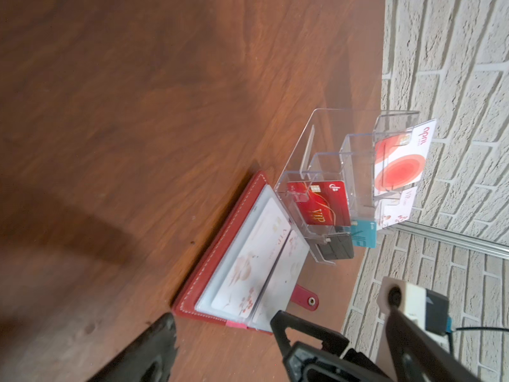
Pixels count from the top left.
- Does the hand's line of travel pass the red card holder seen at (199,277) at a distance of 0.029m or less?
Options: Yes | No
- No
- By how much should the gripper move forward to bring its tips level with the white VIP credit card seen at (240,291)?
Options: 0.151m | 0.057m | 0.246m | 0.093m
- 0.057m
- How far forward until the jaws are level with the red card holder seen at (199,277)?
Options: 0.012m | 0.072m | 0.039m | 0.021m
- 0.039m
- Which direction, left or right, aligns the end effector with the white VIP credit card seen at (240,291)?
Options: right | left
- left
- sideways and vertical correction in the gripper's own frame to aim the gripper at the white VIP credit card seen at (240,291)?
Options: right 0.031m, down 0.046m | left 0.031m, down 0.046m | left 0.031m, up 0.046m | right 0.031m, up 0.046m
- left 0.031m, down 0.046m
